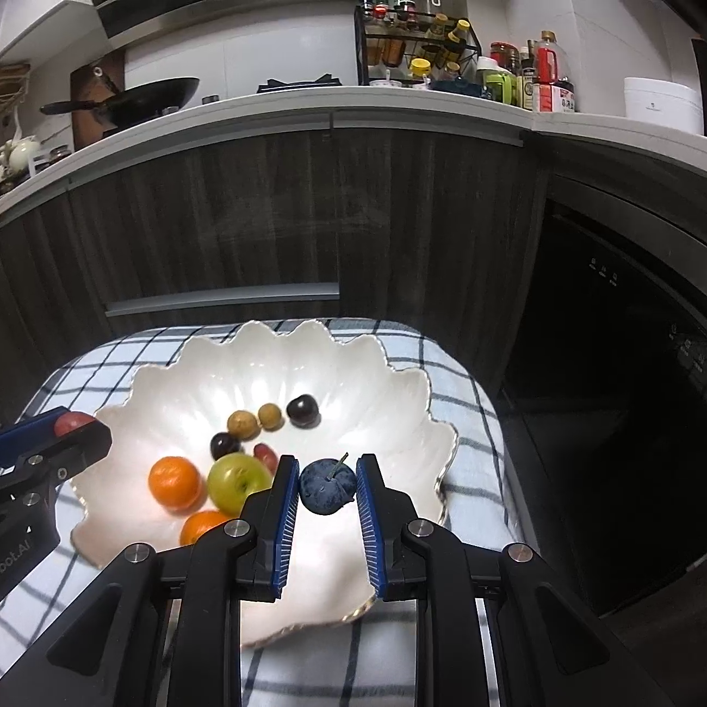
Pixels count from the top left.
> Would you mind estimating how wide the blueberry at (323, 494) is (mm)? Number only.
20
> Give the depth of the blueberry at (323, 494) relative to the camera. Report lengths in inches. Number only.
4.3
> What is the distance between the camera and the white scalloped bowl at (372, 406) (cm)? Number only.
28.3
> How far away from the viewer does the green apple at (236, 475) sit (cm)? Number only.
21.3
